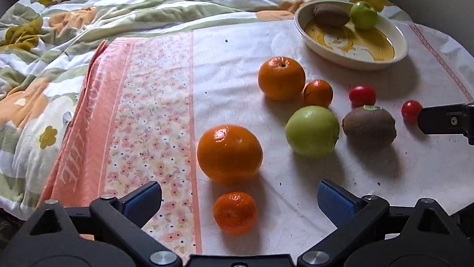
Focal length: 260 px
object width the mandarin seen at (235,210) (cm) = 3.7
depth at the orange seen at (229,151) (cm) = 22.5
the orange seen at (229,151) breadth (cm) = 6.0
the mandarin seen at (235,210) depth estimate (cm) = 20.9
